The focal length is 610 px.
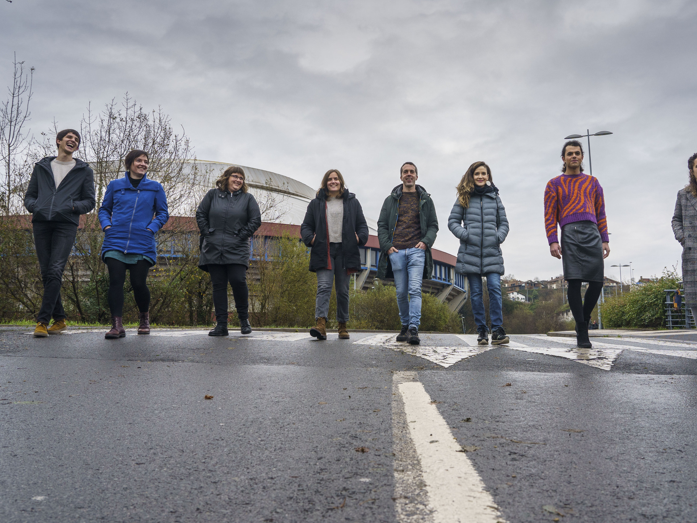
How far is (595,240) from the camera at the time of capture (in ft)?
20.7

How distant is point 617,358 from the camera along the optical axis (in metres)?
5.31

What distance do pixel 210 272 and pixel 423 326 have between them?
3288cm

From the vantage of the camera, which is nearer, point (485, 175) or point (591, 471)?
point (591, 471)

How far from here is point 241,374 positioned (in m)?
4.37

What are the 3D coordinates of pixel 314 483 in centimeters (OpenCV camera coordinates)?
(-10, 66, 184)

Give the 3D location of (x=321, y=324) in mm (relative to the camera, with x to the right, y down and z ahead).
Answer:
(-323, 763, 7545)

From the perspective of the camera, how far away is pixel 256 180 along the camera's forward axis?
59.1m

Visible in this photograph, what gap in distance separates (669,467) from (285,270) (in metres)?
21.6

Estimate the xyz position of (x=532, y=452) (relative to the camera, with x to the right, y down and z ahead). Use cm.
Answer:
(66, 68, 215)

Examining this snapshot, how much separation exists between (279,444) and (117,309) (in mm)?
5478

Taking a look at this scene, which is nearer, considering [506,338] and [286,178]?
[506,338]

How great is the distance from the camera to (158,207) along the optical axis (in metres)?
7.74

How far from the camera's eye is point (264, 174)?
63.9 meters

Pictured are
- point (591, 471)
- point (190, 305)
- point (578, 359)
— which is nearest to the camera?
point (591, 471)

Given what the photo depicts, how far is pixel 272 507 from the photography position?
1.65m

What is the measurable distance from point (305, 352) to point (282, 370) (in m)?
1.28

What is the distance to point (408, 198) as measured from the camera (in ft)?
24.1

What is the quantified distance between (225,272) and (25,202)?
2405mm

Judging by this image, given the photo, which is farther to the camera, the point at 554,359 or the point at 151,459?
the point at 554,359

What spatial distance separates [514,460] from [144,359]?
3.98 meters

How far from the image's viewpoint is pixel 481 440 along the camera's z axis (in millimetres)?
2347

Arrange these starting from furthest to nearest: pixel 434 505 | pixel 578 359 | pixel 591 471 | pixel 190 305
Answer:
pixel 190 305
pixel 578 359
pixel 591 471
pixel 434 505
